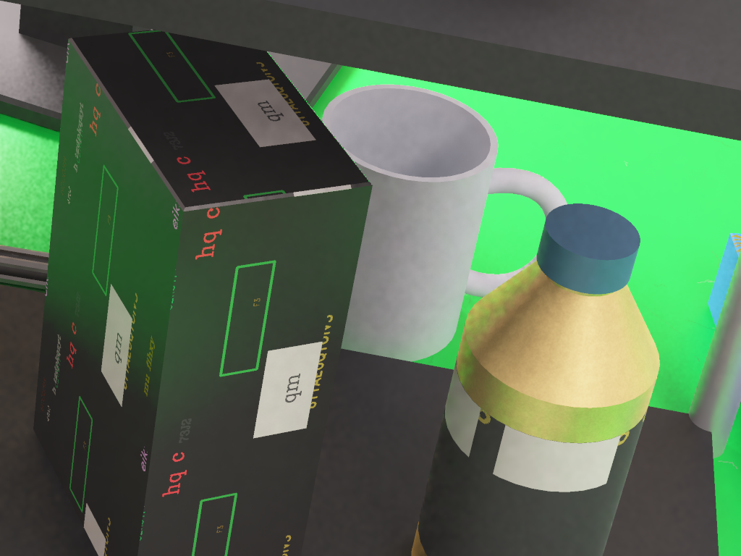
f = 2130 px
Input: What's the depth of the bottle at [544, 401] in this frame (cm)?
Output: 65.6
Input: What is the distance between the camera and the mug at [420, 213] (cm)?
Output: 80.5
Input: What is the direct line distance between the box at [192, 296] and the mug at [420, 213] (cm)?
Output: 19.9
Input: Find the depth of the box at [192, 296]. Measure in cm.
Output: 62.1
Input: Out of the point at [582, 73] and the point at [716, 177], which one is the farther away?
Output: point at [716, 177]
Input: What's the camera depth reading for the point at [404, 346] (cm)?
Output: 84.3
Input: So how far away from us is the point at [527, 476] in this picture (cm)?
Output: 67.4
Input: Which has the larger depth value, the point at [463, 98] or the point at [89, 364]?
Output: point at [463, 98]
